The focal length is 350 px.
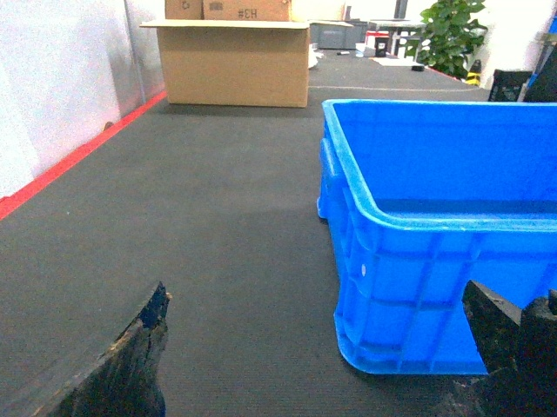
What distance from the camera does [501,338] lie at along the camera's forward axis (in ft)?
0.28

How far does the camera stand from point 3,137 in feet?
2.02

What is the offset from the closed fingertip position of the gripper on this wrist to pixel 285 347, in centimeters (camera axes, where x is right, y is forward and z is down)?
(-1.0, 24.1, 10.5)

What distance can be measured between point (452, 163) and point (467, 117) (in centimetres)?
7.2

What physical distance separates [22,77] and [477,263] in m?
0.81

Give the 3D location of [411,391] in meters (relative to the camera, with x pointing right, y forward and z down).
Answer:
(0.109, 0.305, 0.153)

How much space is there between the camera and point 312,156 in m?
0.77

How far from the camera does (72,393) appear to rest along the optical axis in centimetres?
6.7

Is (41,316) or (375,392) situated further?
(41,316)

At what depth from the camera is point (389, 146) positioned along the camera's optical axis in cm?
52.4

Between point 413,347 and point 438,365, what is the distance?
0.03 metres

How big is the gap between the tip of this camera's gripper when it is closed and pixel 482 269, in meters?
0.20

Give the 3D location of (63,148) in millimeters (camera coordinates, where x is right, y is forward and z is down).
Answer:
(-494, 774, -153)

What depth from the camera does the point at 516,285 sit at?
0.26m

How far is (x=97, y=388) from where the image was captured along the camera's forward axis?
0.07 metres

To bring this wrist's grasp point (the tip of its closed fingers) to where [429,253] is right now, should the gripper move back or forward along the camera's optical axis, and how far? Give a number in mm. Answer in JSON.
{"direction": "forward", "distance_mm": 141}

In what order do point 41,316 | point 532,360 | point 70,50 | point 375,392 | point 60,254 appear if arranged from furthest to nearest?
point 70,50 → point 60,254 → point 41,316 → point 375,392 → point 532,360

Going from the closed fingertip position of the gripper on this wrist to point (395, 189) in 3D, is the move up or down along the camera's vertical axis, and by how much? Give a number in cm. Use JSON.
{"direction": "up", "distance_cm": 6.6}

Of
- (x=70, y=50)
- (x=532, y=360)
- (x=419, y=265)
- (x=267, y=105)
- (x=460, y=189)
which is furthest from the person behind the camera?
(x=267, y=105)

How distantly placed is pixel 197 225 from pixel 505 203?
490 millimetres

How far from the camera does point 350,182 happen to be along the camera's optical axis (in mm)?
281

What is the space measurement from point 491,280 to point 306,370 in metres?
0.17

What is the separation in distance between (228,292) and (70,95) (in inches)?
26.82

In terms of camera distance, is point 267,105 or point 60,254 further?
point 267,105

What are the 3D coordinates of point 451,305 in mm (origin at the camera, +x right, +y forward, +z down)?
(127, 271, 69)

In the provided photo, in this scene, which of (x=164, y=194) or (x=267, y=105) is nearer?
(x=164, y=194)

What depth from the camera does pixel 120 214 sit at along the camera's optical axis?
55.2 centimetres
